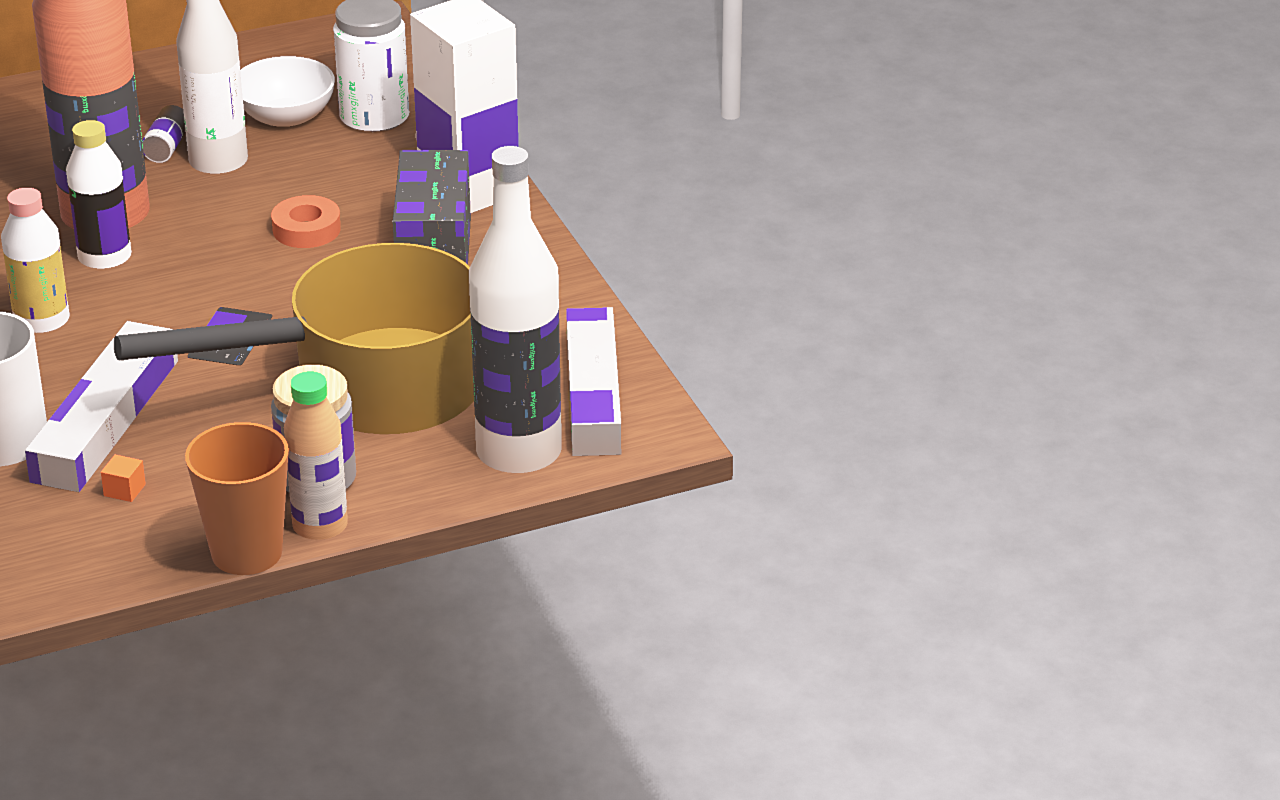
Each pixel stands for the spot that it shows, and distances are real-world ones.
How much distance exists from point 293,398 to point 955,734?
1.132m

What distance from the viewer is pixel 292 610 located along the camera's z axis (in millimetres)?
3477

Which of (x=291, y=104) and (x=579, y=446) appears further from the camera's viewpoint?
(x=291, y=104)

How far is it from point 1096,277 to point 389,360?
66.70 inches

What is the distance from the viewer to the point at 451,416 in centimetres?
265.4

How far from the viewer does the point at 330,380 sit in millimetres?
2529

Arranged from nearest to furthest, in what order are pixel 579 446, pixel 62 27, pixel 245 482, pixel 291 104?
pixel 245 482, pixel 579 446, pixel 62 27, pixel 291 104

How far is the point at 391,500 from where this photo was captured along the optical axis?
2559mm

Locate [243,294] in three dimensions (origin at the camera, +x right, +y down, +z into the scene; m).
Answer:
(-0.378, -0.101, 2.818)

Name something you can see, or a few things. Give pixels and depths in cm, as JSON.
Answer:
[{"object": "bowl", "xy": [286, 89], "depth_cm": 311.3}, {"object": "bottle", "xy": [315, 460], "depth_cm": 246.6}]

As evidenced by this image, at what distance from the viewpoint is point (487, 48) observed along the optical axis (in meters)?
2.842

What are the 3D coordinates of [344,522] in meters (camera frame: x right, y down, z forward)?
(-0.252, 0.105, 2.523)

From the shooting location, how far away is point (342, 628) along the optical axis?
135.86 inches

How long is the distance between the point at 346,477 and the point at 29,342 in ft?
0.983

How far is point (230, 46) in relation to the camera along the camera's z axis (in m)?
2.927

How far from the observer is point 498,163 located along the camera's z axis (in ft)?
7.990

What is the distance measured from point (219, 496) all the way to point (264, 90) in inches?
31.56

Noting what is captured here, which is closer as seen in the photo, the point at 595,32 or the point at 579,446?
the point at 579,446
